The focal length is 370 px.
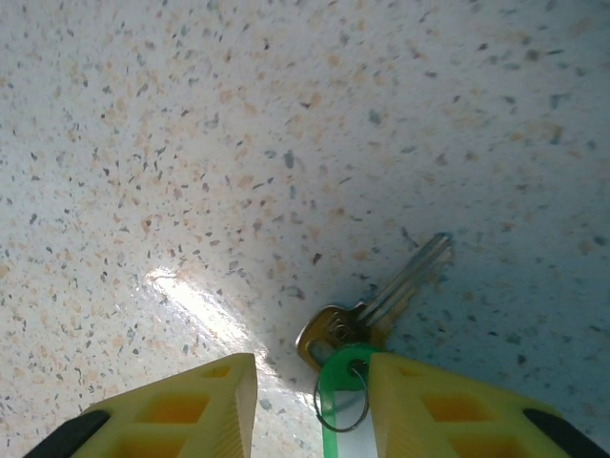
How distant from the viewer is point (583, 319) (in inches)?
3.62

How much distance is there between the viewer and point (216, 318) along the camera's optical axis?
11.6 centimetres

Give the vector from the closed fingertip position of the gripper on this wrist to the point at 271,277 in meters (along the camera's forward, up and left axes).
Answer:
(0.018, 0.021, 0.012)

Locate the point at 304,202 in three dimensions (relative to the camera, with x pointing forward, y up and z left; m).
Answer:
(0.108, 0.009, 0.001)

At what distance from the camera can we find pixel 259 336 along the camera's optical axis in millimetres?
113

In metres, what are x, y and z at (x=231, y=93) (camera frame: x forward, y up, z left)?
(0.111, 0.042, 0.023)

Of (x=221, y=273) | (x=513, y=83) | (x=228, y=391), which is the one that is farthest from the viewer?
(x=221, y=273)

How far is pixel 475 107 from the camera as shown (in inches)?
3.76

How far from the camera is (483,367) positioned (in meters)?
0.10

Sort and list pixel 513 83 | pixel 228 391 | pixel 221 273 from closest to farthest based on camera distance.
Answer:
pixel 228 391
pixel 513 83
pixel 221 273

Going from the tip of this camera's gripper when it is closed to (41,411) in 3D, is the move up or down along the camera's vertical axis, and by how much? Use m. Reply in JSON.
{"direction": "down", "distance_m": 0.031}

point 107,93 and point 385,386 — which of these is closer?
point 385,386

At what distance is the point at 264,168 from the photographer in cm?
11.0

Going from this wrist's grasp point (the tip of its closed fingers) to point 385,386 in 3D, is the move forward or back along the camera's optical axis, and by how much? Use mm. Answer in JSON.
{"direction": "back", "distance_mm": 17}

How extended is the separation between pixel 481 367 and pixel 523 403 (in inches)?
1.40

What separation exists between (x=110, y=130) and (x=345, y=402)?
0.11 meters

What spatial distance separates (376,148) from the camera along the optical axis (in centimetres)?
10.2

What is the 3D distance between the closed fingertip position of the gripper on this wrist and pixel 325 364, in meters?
0.01

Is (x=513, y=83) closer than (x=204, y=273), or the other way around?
(x=513, y=83)

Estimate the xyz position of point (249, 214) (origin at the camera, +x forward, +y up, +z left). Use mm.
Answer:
(112, 6, 17)

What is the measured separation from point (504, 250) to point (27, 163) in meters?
0.16

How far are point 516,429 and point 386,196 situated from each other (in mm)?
61

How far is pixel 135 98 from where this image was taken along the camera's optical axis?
119 mm

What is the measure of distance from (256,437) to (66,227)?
9.5 centimetres

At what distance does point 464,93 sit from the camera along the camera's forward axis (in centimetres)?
9.6

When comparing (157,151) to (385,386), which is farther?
(157,151)

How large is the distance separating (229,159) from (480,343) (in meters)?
0.09
